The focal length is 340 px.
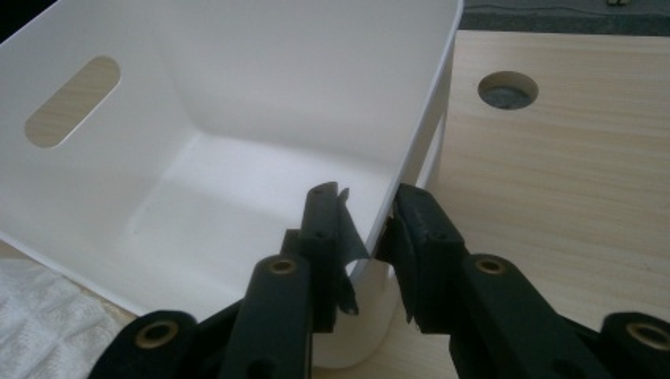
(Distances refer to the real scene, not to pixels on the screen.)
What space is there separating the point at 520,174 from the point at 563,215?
41mm

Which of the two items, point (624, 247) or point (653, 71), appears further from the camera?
point (653, 71)

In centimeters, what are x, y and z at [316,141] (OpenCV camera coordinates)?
(-1.5, -4.0, 28.8)

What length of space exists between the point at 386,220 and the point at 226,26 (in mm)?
217

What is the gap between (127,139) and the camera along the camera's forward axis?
0.275m

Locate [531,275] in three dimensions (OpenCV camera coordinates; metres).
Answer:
(0.127, 0.056, 0.219)

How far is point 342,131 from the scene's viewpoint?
0.900 feet

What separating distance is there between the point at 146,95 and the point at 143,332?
0.270 metres

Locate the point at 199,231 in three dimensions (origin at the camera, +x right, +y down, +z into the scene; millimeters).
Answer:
(-107, 34, 274)

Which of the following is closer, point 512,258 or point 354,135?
point 512,258

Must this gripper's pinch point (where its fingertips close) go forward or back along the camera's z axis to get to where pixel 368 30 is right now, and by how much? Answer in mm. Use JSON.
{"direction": "forward", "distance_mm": 98}

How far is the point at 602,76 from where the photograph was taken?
29.1cm

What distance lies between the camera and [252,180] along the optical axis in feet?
0.955

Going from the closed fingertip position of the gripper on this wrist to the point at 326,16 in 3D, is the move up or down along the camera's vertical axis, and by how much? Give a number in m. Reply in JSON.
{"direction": "up", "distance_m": 0.115}

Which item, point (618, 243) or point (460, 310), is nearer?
point (460, 310)

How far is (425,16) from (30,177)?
270 millimetres

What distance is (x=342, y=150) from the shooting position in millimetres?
285

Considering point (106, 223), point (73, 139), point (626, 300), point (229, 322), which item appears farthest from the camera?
point (106, 223)

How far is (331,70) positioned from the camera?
241 mm

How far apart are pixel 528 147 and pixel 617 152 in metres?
0.059

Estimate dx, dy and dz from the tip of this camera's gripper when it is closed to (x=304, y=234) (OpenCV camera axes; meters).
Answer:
(-0.016, 0.004, -0.035)

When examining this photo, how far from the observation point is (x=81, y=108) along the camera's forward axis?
1.344ft

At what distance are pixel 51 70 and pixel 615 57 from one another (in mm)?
437

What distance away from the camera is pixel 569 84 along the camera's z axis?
29.3 centimetres

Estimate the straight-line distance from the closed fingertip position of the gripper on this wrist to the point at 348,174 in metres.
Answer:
0.169

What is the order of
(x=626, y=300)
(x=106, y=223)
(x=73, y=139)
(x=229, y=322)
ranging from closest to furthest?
(x=229, y=322) → (x=626, y=300) → (x=73, y=139) → (x=106, y=223)

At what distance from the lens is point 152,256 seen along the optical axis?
26.8 cm
